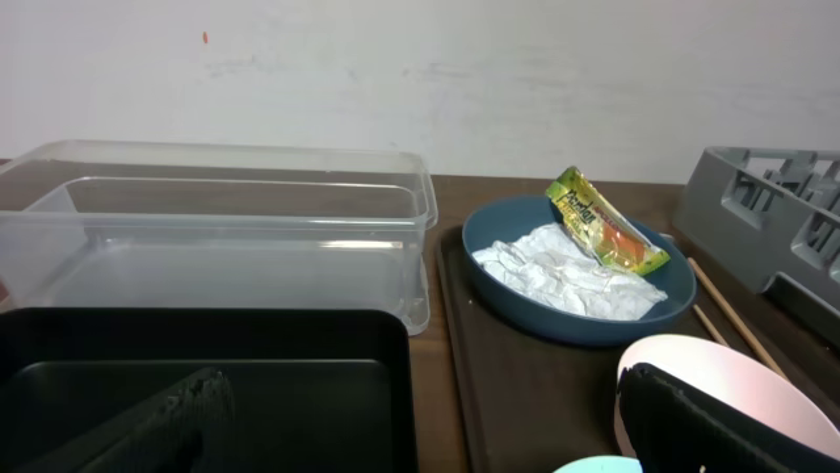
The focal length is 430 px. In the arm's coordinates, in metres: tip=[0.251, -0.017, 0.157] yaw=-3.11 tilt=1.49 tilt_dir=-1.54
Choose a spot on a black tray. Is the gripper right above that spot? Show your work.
Black tray: pixel (313, 365)
Spot straight below the gripper: below the image
Offset right in the image ≈ -0.062 m
Offset up in the image ≈ 0.151 m
Image right, in the arm's axes = (cos(yaw), sin(yaw)) = (cos(-3.11), sin(-3.11)) = (-1.000, -0.032)
Image up, in the arm's axes = (-sin(yaw), cos(yaw)) = (0.032, -1.000)
Move = offset right × image right + offset up × image up = -0.062 × (-1.000, -0.032) + 0.151 × (0.032, -1.000) = (0.067, -0.149) m
Target = tip + move = (0.251, -0.017) + (0.067, -0.149) = (0.318, -0.166) m
Length of the move = √(0.067² + (-0.149)²) = 0.163 m
Lined up (within 0.02 m)? 0.163 ≥ 0.02, so no
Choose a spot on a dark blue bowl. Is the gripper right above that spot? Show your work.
Dark blue bowl: pixel (505, 218)
Spot straight below the gripper: below the image
Offset right in the image ≈ 0.101 m
Offset up in the image ≈ 0.338 m
Image right, in the arm's axes = (cos(yaw), sin(yaw)) = (cos(-3.11), sin(-3.11)) = (-1.000, -0.032)
Image up, in the arm's axes = (-sin(yaw), cos(yaw)) = (0.032, -1.000)
Move = offset right × image right + offset up × image up = 0.101 × (-1.000, -0.032) + 0.338 × (0.032, -1.000) = (-0.090, -0.341) m
Target = tip + move = (0.251, -0.017) + (-0.090, -0.341) = (0.161, -0.358) m
Length of the move = √((-0.090)² + (-0.341)²) = 0.353 m
Lined up (within 0.02 m)? 0.353 ≥ 0.02, so no
